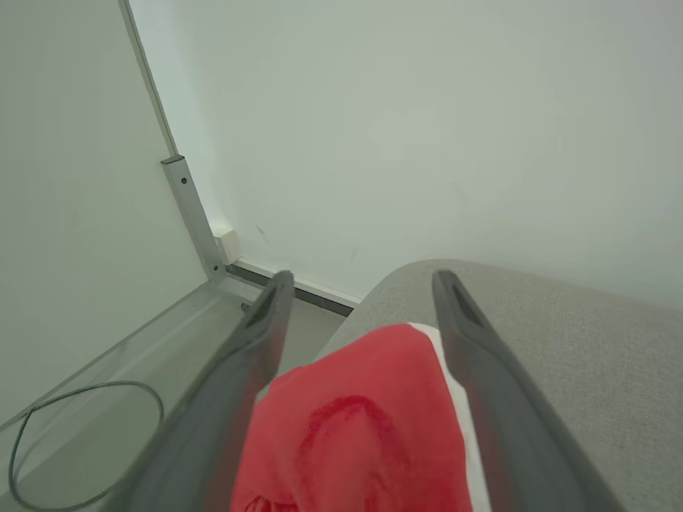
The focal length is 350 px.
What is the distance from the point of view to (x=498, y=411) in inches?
2.57

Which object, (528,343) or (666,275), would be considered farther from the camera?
(666,275)

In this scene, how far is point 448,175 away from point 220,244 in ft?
1.87

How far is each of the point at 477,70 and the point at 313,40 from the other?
0.827ft

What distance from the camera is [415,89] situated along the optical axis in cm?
47.9

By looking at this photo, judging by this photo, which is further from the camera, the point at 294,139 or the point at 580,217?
the point at 294,139

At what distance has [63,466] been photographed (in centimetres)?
55.3

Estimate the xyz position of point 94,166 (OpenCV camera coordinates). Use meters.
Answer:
(-0.421, -0.153, 0.596)

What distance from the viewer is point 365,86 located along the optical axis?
0.52 meters

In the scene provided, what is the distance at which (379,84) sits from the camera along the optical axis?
1.651 feet

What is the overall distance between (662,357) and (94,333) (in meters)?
0.85

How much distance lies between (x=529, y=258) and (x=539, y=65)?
250 mm

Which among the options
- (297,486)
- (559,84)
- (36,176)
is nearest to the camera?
(297,486)

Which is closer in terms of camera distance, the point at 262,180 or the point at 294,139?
the point at 294,139

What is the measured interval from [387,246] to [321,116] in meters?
0.25

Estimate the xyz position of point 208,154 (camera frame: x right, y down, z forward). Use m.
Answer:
(-0.290, -0.221, 0.767)

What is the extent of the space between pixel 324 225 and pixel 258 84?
27.3cm

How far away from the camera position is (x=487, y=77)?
1.397 ft

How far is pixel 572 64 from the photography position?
0.37m

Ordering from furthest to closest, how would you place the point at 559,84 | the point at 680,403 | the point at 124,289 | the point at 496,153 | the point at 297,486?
1. the point at 124,289
2. the point at 496,153
3. the point at 559,84
4. the point at 680,403
5. the point at 297,486

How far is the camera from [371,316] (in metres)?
0.36

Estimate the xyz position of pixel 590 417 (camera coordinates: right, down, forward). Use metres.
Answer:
(0.180, 0.117, 0.229)

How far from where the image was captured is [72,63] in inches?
20.34
